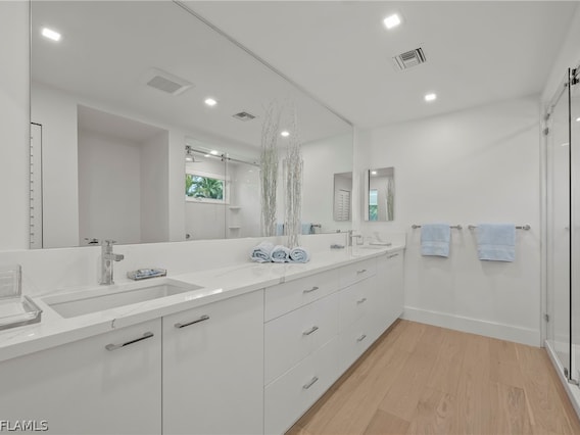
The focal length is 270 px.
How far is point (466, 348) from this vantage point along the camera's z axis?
2338mm

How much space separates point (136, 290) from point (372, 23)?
1992 millimetres

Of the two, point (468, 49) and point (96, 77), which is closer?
point (96, 77)

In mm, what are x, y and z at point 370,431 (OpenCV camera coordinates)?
(440, 1163, 1429)

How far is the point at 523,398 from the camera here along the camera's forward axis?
165cm

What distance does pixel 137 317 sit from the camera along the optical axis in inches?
31.9

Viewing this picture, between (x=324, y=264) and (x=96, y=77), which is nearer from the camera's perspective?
(x=96, y=77)

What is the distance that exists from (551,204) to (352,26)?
214cm

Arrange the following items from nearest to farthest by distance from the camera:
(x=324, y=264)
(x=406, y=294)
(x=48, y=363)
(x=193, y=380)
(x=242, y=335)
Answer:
(x=48, y=363) < (x=193, y=380) < (x=242, y=335) < (x=324, y=264) < (x=406, y=294)

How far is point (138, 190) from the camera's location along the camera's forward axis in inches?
54.7

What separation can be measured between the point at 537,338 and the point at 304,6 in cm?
330

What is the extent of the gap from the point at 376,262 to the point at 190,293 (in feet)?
5.75

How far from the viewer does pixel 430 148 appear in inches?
117

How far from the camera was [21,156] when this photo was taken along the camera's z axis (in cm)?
109

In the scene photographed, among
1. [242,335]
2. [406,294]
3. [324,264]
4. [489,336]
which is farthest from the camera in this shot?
[406,294]

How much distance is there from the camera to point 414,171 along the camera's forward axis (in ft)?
10.0

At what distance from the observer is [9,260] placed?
3.37 ft

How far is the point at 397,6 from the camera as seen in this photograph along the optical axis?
1.50m

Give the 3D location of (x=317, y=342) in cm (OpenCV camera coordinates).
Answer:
(16, 74, 157)

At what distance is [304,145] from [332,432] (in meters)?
2.10

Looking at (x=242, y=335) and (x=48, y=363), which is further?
(x=242, y=335)

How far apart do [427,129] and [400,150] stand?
358 millimetres

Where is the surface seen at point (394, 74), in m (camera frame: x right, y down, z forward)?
(0.87, -1.18, 2.15)
